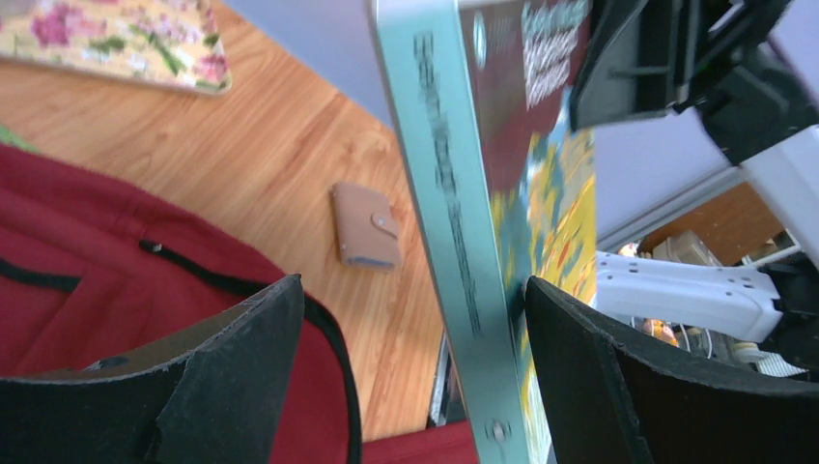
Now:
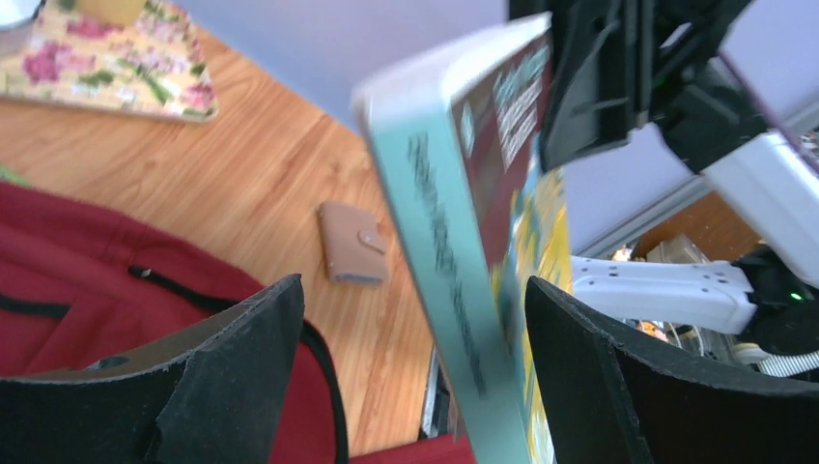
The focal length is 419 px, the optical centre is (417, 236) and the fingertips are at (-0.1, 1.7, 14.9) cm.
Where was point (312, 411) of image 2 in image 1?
[324, 395]
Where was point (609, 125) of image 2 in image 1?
[647, 96]
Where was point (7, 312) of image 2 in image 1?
[16, 283]
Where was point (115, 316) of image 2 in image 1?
[126, 291]
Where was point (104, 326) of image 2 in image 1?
[114, 301]
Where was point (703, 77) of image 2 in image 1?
[752, 60]
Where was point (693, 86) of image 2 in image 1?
[741, 68]
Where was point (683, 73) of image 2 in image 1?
[731, 55]
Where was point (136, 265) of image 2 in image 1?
[147, 239]
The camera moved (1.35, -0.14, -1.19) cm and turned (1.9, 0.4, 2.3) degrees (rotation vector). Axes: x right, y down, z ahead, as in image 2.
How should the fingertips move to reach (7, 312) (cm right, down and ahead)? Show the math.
Same point in image 1: (16, 283)
Lens distortion: small
Without the rotation = (16, 283) rotated by (-1.9, -0.4, -2.3) degrees = (11, 314)
Parallax in x = 11 - 7 = 4 px, too small to triangulate
Estimated depth: about 24.3 cm
Right of the camera: about -24.1 cm
Down from the camera: about 4.5 cm
Offset = (right, down, depth) - fingertips = (-24.1, 4.5, 24.3) - (-0.1, 1.7, 14.9) = (-24.0, 2.8, 9.4) cm
If I closed now, would that point be between the fingertips? no
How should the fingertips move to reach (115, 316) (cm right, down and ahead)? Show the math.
Same point in image 1: (126, 291)
Lens distortion: small
Without the rotation = (126, 291) rotated by (-1.9, -0.4, -2.3) degrees = (123, 317)
Parallax in x = 123 - 115 = 8 px, too small to triangulate
Estimated depth: about 27.8 cm
Right of the camera: about -20.3 cm
Down from the camera: about 5.4 cm
Offset = (right, down, depth) - fingertips = (-20.3, 5.4, 27.8) - (-0.1, 1.7, 14.9) = (-20.2, 3.7, 12.9) cm
If I closed now, would that point be between the fingertips? no
